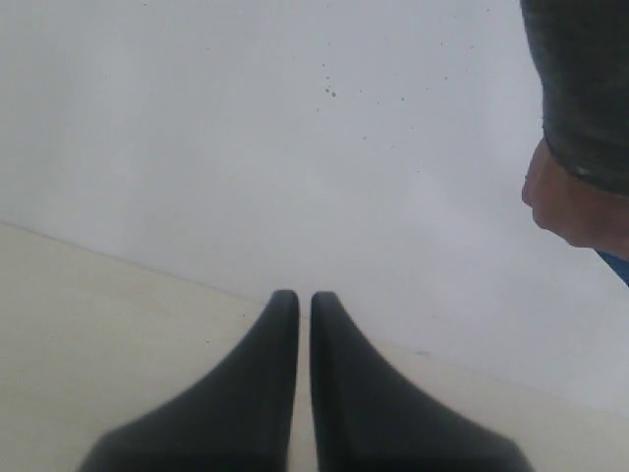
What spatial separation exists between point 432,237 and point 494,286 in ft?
0.401

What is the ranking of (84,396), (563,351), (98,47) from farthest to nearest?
(563,351) > (98,47) > (84,396)

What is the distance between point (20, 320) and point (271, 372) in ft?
1.621

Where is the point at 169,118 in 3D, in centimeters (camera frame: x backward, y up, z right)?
(-56.7, 11.1, -16.7)

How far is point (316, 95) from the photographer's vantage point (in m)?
0.569

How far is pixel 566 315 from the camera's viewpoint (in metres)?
0.702

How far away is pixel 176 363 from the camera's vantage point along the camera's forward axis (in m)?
0.498

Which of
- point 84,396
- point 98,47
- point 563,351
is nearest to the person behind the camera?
point 84,396

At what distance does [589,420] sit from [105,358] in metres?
0.683

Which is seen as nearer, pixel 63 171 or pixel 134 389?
pixel 134 389

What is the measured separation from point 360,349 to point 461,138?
1.814 feet

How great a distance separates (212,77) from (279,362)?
1.706 ft

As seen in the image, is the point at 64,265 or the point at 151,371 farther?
the point at 64,265

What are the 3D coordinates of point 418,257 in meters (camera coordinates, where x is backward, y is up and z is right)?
(-0.652, -0.058, 0.142)

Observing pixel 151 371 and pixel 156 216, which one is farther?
pixel 156 216

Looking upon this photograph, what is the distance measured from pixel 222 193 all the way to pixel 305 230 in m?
0.115

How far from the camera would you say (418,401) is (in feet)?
0.227

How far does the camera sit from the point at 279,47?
1.801 feet

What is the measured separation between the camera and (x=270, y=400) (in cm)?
6.6

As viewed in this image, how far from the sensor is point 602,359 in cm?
73.3

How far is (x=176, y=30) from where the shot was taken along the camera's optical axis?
53.7cm

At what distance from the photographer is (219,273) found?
642mm

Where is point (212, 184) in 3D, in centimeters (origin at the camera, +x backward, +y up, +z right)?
(-59.8, 3.6, -12.4)
